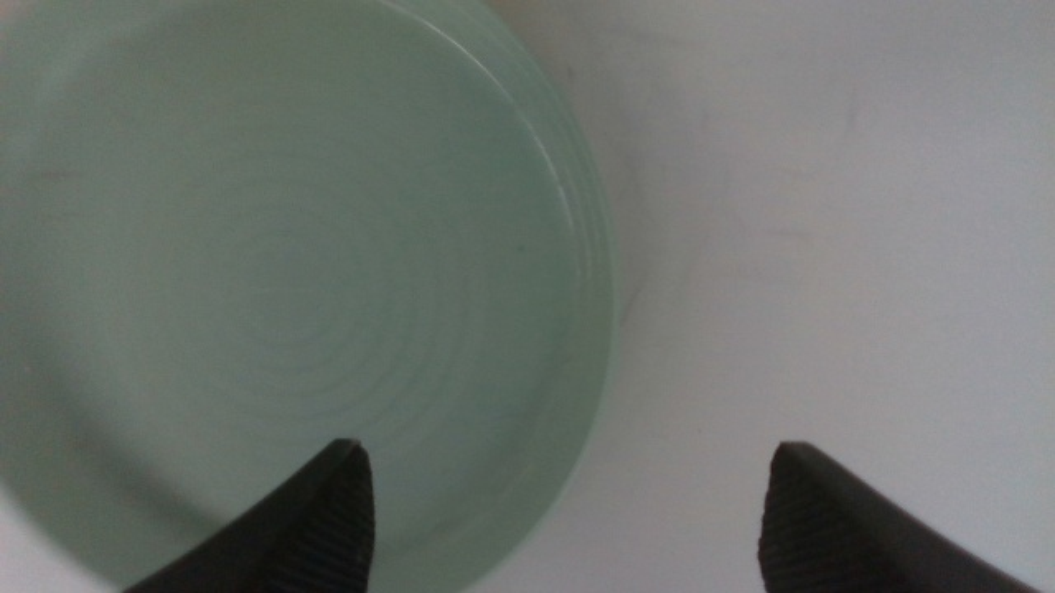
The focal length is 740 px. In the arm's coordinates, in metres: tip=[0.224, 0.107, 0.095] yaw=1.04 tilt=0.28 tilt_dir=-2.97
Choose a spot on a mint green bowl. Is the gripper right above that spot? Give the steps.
Mint green bowl: at (282, 282)
Where the gripper would land: (610, 372)
Gap right in the picture: about -0.087 m
Gap up in the picture: about 0.023 m
Picture right, in the arm's axes = (cos(yaw), sin(yaw)) = (cos(1.04), sin(1.04)) = (0.506, 0.862)
Picture up, in the arm's axes = (-sin(yaw), cos(yaw)) = (-0.862, 0.506)
Move = gap right * picture right + gap up * picture up = -0.087 * (0.506, 0.862) + 0.023 * (-0.862, 0.506) = (-0.064, -0.063) m
Target = tip + move = (0.224, 0.107) + (-0.064, -0.063) = (0.160, 0.044) m
Length of the move = sqrt((-0.064)^2 + (-0.063)^2) = 0.090 m
Lined up (within 0.02 m)? 0.090 >= 0.02, so no
